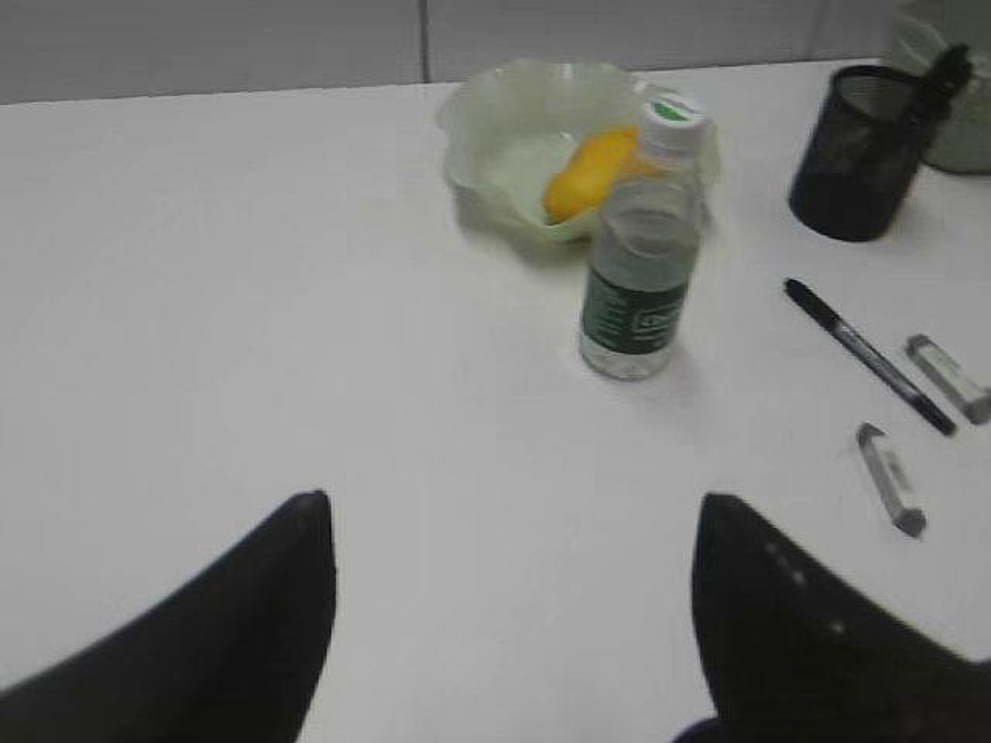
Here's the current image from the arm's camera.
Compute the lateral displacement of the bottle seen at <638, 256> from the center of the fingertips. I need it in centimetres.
Close to 7.0cm right.

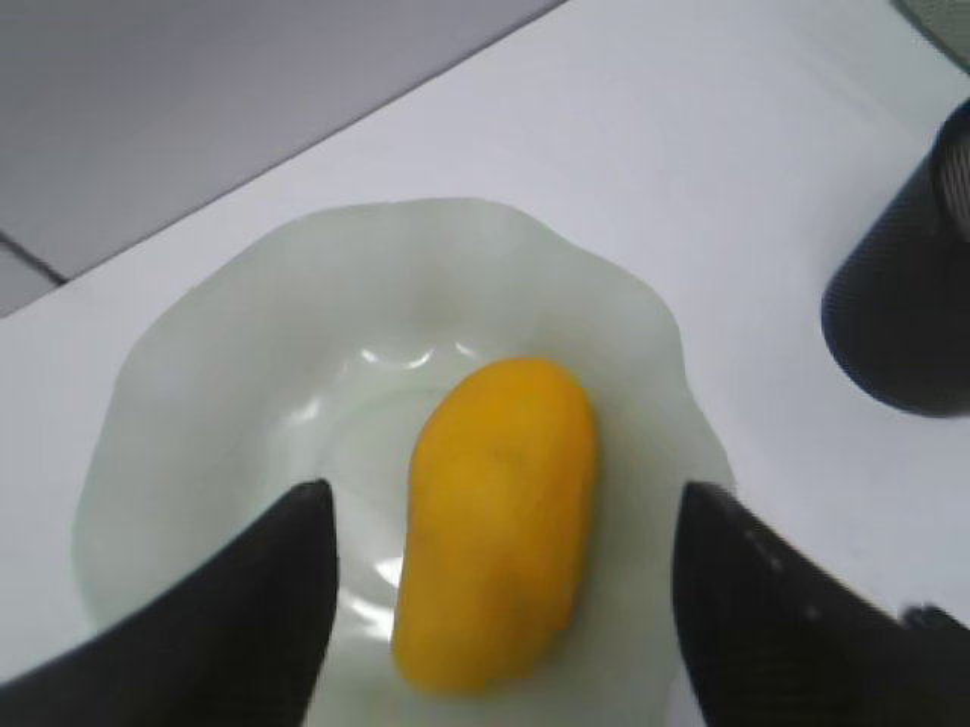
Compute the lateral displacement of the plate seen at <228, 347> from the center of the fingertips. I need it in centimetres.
Close to 10.1cm left.

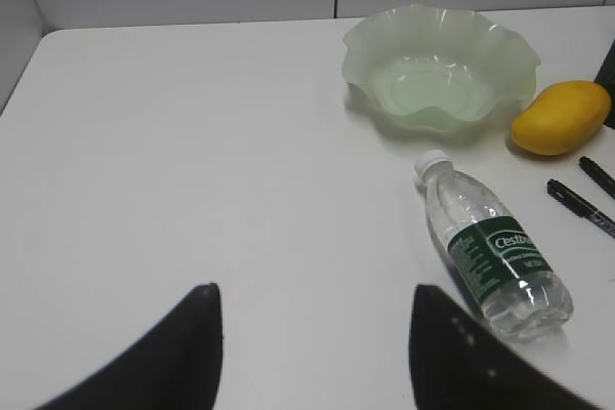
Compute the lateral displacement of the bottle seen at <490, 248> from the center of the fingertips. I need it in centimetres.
Close to 13.3cm right.

